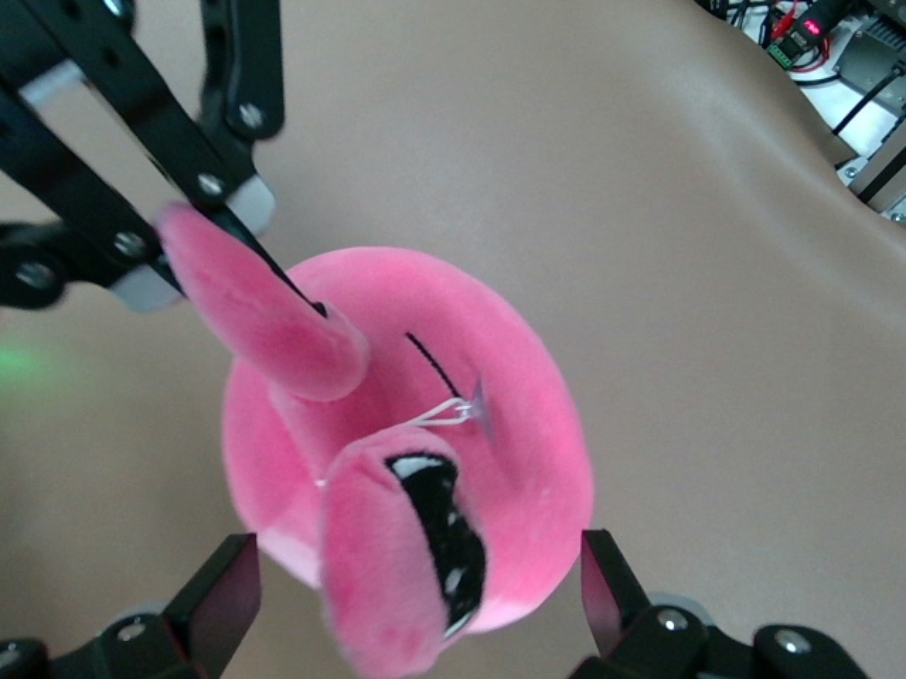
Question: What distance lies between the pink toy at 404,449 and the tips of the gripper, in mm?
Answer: It's 28 mm.

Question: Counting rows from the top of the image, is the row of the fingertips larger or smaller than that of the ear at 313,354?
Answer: The row number is larger for the fingertips.

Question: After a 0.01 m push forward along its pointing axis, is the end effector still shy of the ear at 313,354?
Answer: yes

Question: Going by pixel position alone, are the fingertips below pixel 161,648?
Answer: No.

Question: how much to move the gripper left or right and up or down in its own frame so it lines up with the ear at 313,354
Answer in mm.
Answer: Move the gripper 35 mm left and 54 mm up.

